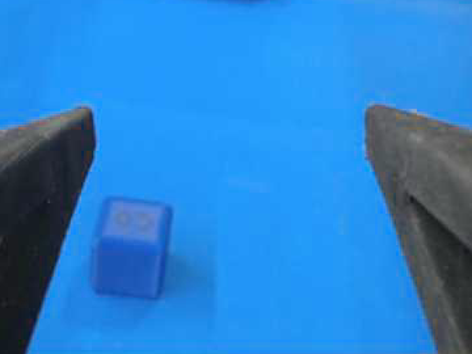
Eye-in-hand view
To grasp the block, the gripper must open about 37 millimetres.
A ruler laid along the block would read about 55 millimetres.
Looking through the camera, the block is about 446 millimetres away.
